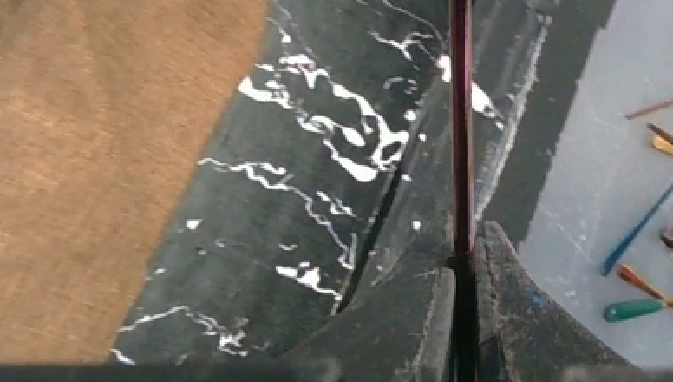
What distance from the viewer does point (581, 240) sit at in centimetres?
55.1

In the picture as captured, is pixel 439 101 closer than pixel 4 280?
No

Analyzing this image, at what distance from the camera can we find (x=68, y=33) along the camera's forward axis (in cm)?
28.5

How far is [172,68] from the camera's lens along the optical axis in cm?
33.8

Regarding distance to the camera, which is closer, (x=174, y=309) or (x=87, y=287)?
(x=87, y=287)

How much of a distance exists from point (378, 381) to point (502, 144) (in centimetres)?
43.1

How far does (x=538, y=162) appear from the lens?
51.0cm

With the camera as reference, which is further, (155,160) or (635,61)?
(635,61)

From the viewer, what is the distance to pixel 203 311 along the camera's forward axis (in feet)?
1.24

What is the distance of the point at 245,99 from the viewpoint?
37.8cm

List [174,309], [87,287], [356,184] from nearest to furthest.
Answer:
[87,287] → [174,309] → [356,184]

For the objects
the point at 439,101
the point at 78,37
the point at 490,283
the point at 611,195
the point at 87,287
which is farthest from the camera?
the point at 611,195

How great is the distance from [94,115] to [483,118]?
25.7 cm

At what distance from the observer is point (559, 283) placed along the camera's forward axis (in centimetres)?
53.7

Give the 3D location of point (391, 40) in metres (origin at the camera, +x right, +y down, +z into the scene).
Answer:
(0.032, -0.086, 0.426)

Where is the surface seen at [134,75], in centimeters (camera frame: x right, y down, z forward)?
(-8.0, -4.8, 32.3)

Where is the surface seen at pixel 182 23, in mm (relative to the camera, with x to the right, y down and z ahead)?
(-64, -73, 337)

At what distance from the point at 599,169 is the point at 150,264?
1.141ft

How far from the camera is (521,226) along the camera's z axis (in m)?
0.50

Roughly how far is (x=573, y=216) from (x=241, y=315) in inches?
10.61

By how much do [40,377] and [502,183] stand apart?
18.45 inches

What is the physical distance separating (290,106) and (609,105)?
28.7 centimetres

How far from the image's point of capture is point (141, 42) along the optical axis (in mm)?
326
